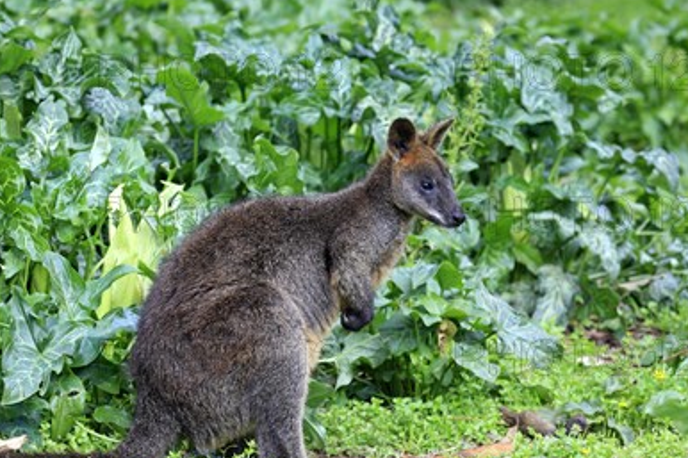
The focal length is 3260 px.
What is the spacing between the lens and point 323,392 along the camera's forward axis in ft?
45.0

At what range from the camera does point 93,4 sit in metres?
20.3

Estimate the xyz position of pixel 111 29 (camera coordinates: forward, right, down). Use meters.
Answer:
(20.00, -1.43, -1.23)

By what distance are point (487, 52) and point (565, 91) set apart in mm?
1089

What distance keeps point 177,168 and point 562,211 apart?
7.34ft

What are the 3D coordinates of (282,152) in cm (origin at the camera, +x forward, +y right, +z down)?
(1537, -29, -36)

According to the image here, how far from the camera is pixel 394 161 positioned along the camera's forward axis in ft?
46.0

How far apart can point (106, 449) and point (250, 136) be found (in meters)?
3.34

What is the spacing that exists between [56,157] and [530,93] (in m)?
3.26

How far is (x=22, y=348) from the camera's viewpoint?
42.9 ft

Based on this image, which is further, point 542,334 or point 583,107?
point 583,107

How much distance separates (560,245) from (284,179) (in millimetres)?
1974

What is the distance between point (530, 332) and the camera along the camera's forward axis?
14635mm

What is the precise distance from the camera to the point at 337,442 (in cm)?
1374

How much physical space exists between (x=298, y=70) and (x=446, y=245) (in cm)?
154

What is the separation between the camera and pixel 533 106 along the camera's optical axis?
1658 cm

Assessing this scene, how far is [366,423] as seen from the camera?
14.0m

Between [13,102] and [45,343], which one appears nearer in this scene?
[45,343]

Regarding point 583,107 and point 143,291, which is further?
point 583,107

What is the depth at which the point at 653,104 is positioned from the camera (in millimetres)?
20557

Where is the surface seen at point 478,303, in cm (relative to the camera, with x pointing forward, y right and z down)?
(1476, 61, 34)
